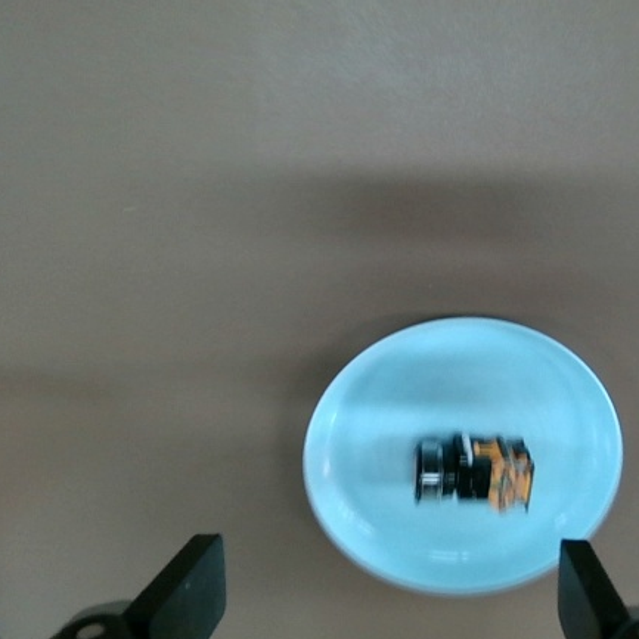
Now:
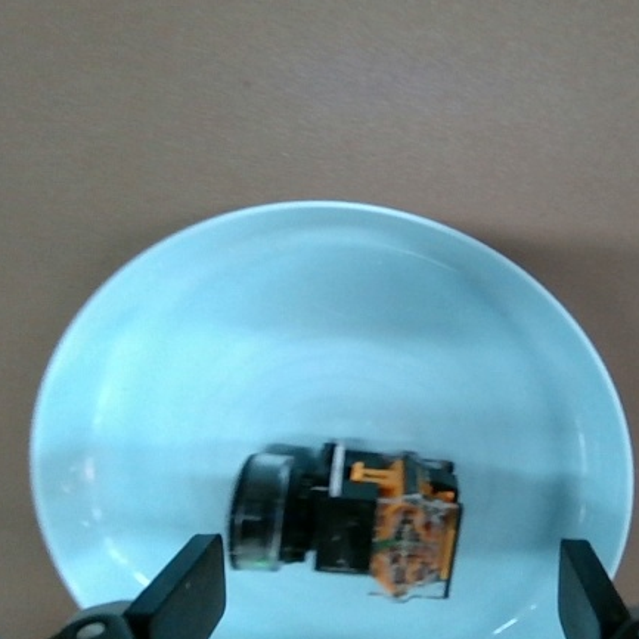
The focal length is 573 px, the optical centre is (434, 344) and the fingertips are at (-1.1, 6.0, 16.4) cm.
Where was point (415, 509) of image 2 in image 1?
[510, 468]
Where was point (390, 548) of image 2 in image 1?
[498, 488]
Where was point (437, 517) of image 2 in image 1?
[521, 471]
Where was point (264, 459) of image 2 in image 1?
[427, 445]
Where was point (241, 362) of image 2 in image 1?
[404, 396]
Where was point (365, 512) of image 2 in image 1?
[486, 470]
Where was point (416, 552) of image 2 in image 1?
[511, 489]
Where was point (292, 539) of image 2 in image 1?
[449, 486]
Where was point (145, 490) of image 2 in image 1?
[356, 467]
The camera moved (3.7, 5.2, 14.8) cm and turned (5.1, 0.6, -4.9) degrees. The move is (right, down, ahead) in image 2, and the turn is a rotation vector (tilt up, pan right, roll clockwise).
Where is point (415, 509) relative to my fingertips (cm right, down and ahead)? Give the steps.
Match in image 1: (510, 468)
Lens distortion: small
Without the rotation = (510, 468) rotated by (-5.1, -0.6, 4.9) degrees = (492, 528)
Disparity in x = 492 - 415 = 77 px
Pixels from centre = 492 - 434 = 58 px
Depth = (focal length * move right - pixels from centre * move ahead) / disparity = (573 * 3.7 - 58 * 14.8) / 77 = (2120.1 - 858.4) / 77 = 1261.7 / 77 = 16.4 cm
Right of the camera = (x - centre x) * depth / focal length = (415 - 434) * 16.4 / 573 = -0.5 cm
Down from the camera = (y - centre y) * depth / focal length = (509 - 344) * 16.4 / 573 = 4.7 cm
Offset = (right, down, depth) - fingertips = (-0.5, 4.7, 16.4) - (-1.1, 6.0, 16.4) = (0.6, -1.3, 0.0) cm
Between the fingers? maybe
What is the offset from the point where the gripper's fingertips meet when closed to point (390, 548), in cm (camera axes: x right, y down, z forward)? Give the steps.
Match in image 1: (498, 488)
Lens distortion: small
Without the rotation = (498, 488) rotated by (-5.1, -0.6, 4.9) degrees = (479, 548)
Disparity in x = 479 - 390 = 89 px
Pixels from centre = 479 - 434 = 45 px
Depth = (focal length * move right - pixels from centre * move ahead) / disparity = (573 * 3.7 - 45 * 14.8) / 89 = (2120.1 - 666) / 89 = 1454.1 / 89 = 16.3 cm
Right of the camera = (x - centre x) * depth / focal length = (390 - 434) * 16.3 / 573 = -1.3 cm
Down from the camera = (y - centre y) * depth / focal length = (548 - 344) * 16.3 / 573 = 5.8 cm
Offset = (right, down, depth) - fingertips = (-1.3, 5.8, 16.3) - (-1.1, 6.0, 16.4) = (-0.2, -0.2, -0.1) cm
Between the fingers? yes
